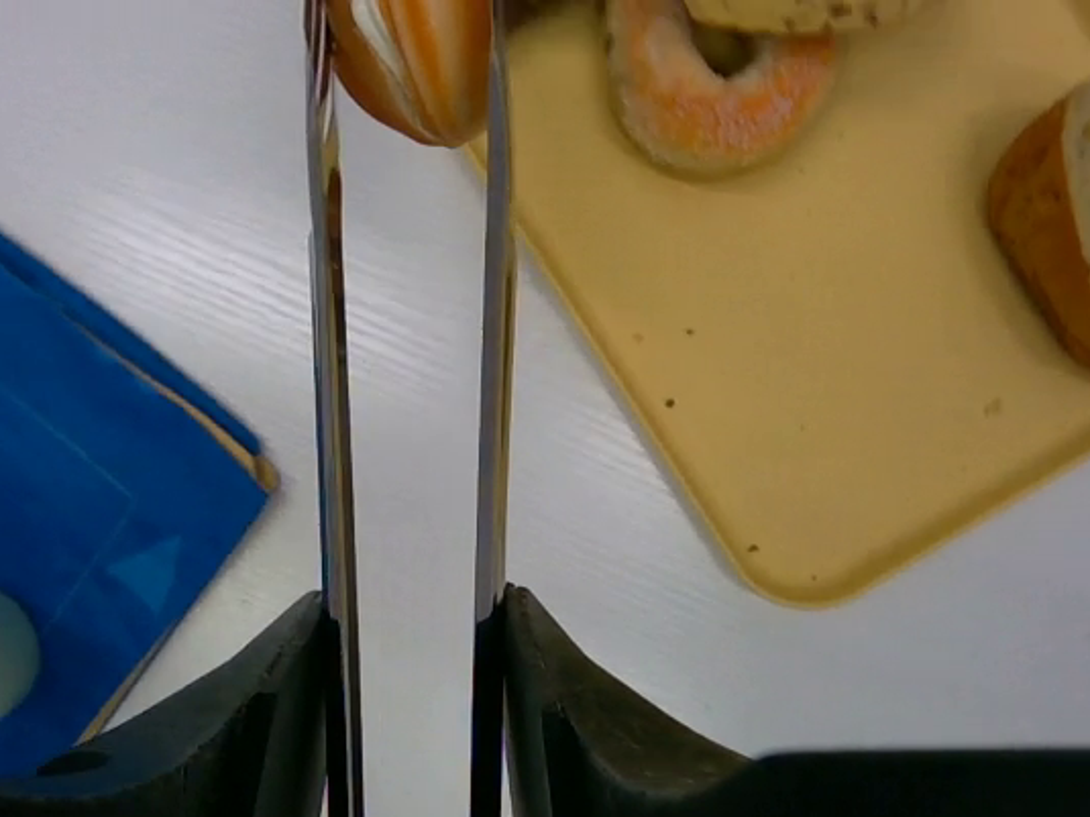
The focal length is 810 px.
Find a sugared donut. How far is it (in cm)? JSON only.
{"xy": [703, 121], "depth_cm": 27.7}
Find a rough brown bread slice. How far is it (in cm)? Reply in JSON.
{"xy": [1044, 178], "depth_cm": 26.5}
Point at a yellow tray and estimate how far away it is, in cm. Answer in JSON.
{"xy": [813, 324], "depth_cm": 30.7}
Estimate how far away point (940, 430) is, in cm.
30.8
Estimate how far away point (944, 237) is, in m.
0.300
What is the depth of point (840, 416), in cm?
31.0
